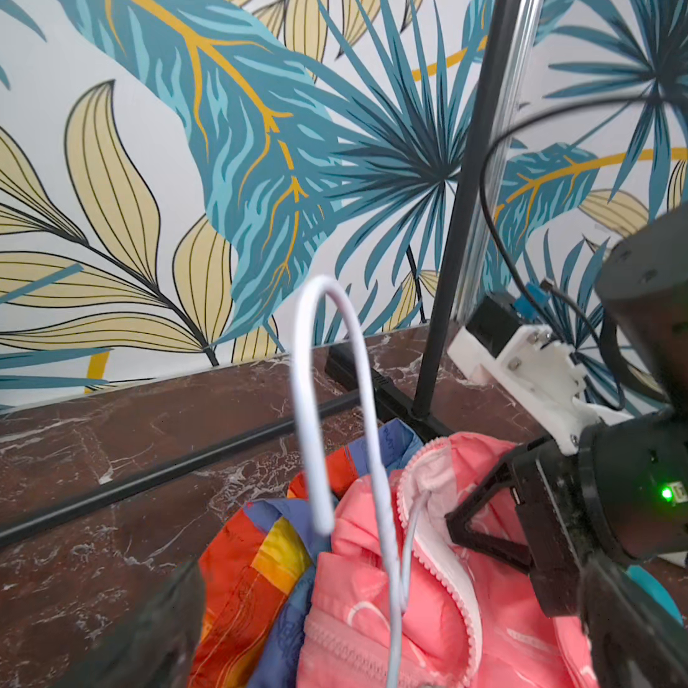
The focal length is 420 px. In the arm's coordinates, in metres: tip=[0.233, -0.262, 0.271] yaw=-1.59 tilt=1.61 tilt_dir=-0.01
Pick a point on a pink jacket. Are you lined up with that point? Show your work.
Pink jacket: pixel (442, 610)
Going straight down, the gripper lands: below the picture
Offset right in the picture ≈ 0.040 m
Offset up in the picture ≈ 0.059 m
Picture right, in the arm's axes = (cos(yaw), sin(yaw)) = (cos(-1.59), sin(-1.59)) = (-0.019, -1.000)
Picture up, in the arm's axes = (-sin(yaw), cos(yaw)) = (1.000, -0.019)
Move = offset right · picture right + offset up · picture up = 0.040 · (-0.019, -1.000) + 0.059 · (1.000, -0.019) = (0.058, -0.041) m
New position = tip + move = (0.233, -0.262) + (0.058, -0.041) = (0.291, -0.303) m
Length of the move = √(0.058² + (-0.041)²) = 0.071 m
Lined up (within 0.02 m)? 0.071 ≥ 0.02, so no
